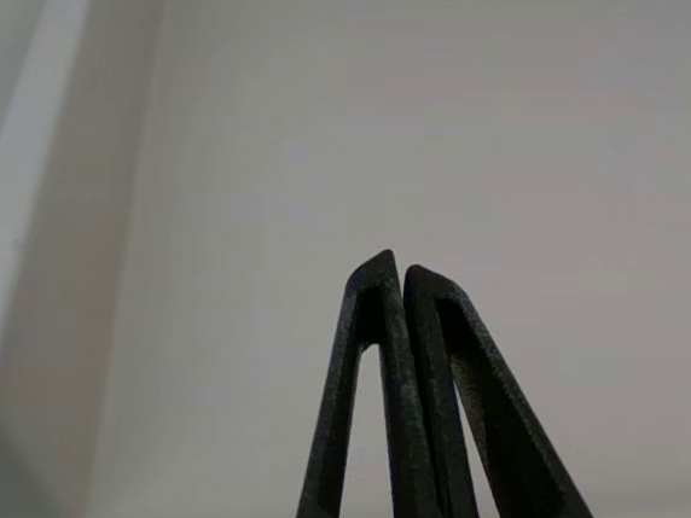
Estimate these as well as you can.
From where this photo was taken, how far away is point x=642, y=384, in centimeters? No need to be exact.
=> 23 cm
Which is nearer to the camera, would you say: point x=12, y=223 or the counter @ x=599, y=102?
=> point x=12, y=223
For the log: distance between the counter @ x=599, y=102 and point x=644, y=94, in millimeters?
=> 20 mm
